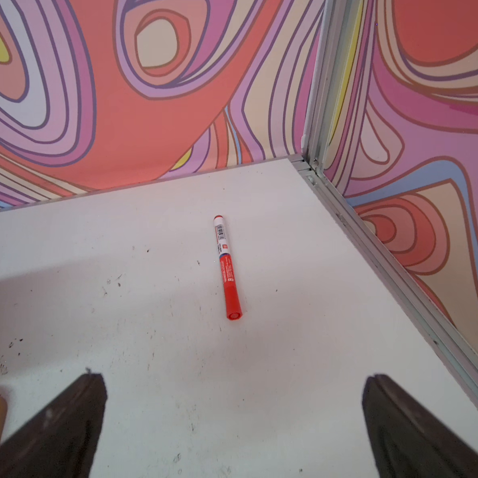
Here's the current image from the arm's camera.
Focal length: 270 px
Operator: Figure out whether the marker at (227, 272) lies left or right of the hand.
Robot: Left, judging by the image.
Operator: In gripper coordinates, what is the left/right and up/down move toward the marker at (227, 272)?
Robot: Shift 1.5 centimeters left and 8.9 centimeters down.
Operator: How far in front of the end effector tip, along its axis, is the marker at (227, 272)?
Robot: About 20.4 centimeters.
